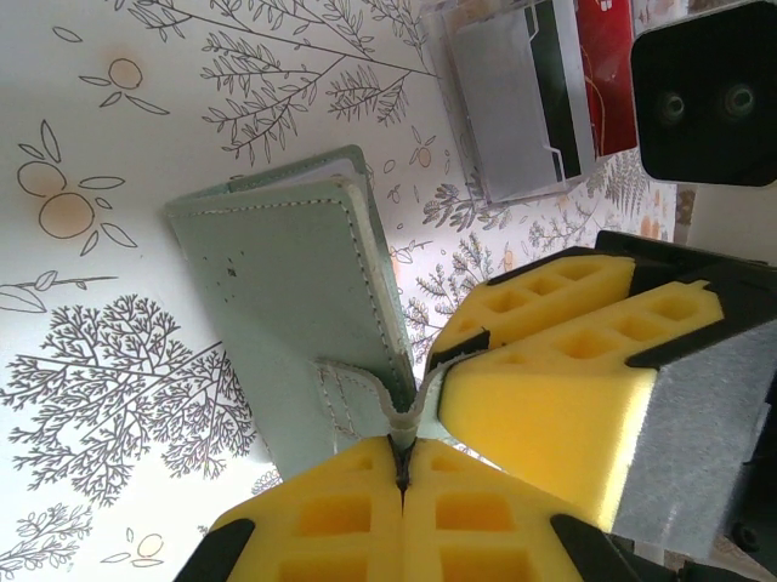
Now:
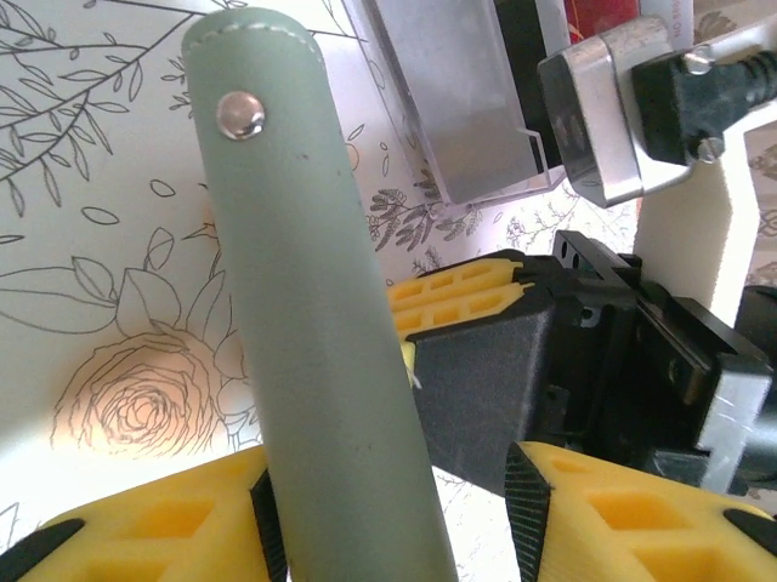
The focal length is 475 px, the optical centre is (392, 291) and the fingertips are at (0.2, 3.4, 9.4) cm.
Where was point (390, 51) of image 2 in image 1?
[458, 87]
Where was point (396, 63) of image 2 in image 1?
[461, 95]
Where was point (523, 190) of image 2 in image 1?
[547, 193]
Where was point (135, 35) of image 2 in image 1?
[315, 66]
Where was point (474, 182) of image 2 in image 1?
[510, 184]
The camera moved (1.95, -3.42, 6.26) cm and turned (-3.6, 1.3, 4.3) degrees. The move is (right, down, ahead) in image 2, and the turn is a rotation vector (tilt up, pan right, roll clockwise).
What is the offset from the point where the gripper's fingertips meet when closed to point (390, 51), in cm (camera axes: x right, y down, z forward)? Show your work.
Same point in image 1: (458, 87)
Lens distortion: small
Without the rotation = (458, 87) rotated by (3.6, -1.3, -4.3) degrees = (432, 47)
Parallax in x = 432 - 390 = 42 px
Pixels from centre = 432 - 392 = 40 px
Depth = (focal length * move right - pixels from centre * move ahead) / parallax = (475 * 1.95 - 40 * 6.26) / 42 = (926.25 - 250.4) / 42 = 675.85 / 42 = 16.1 cm
Right of the camera = (x - centre x) * depth / focal length = (390 - 392) * 16.1 / 475 = -0.1 cm
Down from the camera = (y - centre y) * depth / focal length = (51 - 291) * 16.1 / 475 = -8.1 cm
Offset = (right, down, depth) - fingertips = (-0.1, -8.1, 16.1) - (0.2, 3.4, 9.4) = (-0.3, -11.5, 6.7) cm
If I closed now, would that point be between the fingertips? no
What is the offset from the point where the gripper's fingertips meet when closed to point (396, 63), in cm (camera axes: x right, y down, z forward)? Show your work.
Same point in image 1: (461, 95)
Lens distortion: small
Without the rotation = (461, 95) rotated by (3.6, -1.3, -4.3) degrees = (435, 55)
Parallax in x = 435 - 396 = 39 px
Pixels from centre = 435 - 392 = 43 px
Depth = (focal length * move right - pixels from centre * move ahead) / parallax = (475 * 1.95 - 43 * 6.26) / 39 = (926.25 - 269.18) / 39 = 657.07 / 39 = 16.8 cm
Right of the camera = (x - centre x) * depth / focal length = (396 - 392) * 16.8 / 475 = 0.1 cm
Down from the camera = (y - centre y) * depth / focal length = (63 - 291) * 16.8 / 475 = -8.1 cm
Offset = (right, down, depth) - fingertips = (0.1, -8.1, 16.8) - (0.2, 3.4, 9.4) = (-0.1, -11.5, 7.4) cm
If I closed now, would that point be between the fingertips? no
